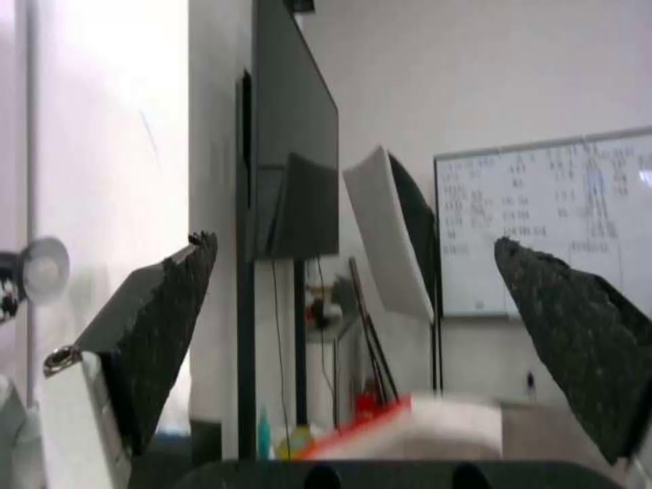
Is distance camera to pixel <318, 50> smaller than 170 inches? Yes.
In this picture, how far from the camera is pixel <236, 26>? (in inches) 42.6
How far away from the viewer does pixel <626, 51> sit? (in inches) 102.8
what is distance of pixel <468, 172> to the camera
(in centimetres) 269.5
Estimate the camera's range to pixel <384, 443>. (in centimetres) 32.3
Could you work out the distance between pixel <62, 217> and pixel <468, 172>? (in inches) 103.1
